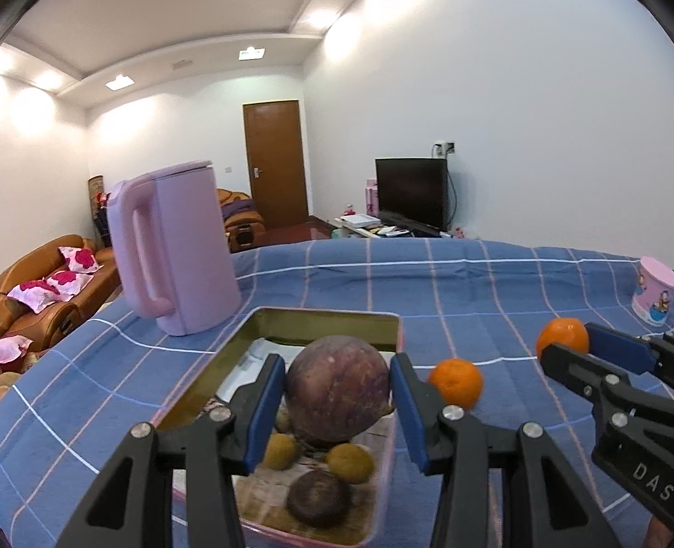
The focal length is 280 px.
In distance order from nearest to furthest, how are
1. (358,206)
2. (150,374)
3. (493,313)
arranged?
1. (150,374)
2. (493,313)
3. (358,206)

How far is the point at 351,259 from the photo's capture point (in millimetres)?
396

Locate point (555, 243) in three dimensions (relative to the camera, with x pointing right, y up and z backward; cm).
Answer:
(99.8, 15.8, -97.7)

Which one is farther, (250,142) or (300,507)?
(250,142)

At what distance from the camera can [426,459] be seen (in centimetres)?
6.0

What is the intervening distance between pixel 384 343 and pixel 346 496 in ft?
0.514

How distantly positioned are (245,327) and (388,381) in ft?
0.593

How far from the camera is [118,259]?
0.724 ft

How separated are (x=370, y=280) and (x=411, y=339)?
11.7 centimetres

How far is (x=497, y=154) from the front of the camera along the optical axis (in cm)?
118.4

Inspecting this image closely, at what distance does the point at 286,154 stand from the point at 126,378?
13.955 ft

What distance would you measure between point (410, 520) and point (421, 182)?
1740mm

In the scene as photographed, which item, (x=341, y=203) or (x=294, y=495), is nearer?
(x=294, y=495)

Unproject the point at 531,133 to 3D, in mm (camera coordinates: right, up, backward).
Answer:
(906, 677, -947)

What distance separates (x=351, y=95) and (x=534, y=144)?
6.801ft

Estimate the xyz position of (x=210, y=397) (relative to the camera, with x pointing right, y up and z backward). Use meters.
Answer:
(-0.106, -0.101, -0.198)

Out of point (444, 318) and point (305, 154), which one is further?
point (305, 154)

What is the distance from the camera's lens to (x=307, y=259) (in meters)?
0.409

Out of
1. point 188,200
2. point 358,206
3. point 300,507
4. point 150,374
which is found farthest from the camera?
point 358,206

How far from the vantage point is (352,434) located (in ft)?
0.339

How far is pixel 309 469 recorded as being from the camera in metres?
0.153

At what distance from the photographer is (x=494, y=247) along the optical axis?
371 millimetres

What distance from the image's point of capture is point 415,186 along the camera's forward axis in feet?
5.522
